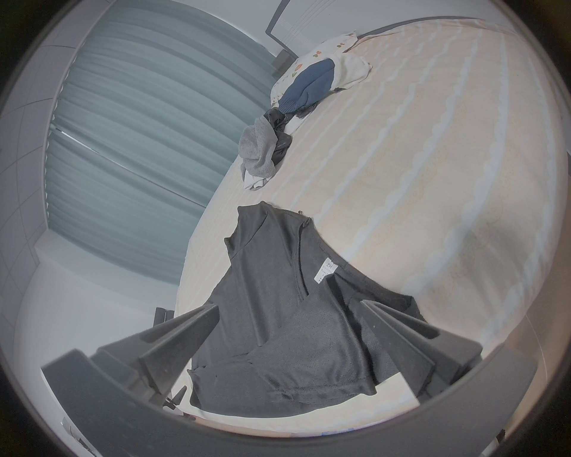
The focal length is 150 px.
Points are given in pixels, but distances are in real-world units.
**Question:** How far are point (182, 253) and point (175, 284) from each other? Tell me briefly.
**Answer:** Roughly 795 mm.

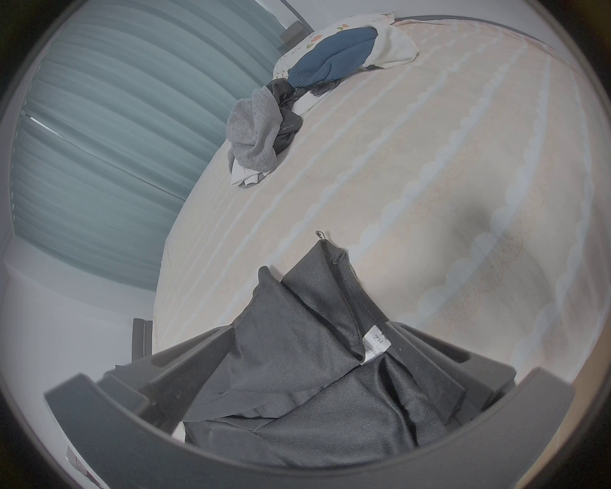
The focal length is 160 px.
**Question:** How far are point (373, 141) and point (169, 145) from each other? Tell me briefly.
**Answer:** Roughly 1577 mm.

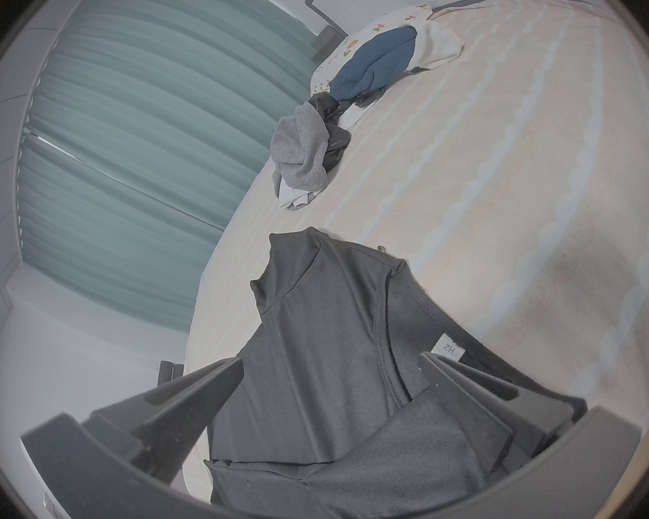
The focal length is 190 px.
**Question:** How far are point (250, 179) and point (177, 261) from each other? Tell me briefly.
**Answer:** Roughly 1073 mm.

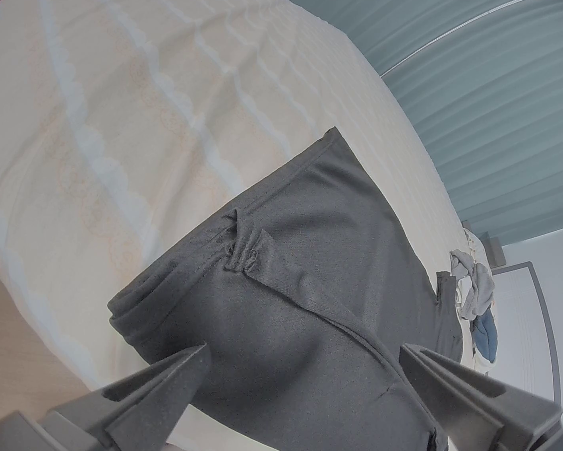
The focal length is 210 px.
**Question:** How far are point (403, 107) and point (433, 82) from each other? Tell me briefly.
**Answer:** Roughly 284 mm.

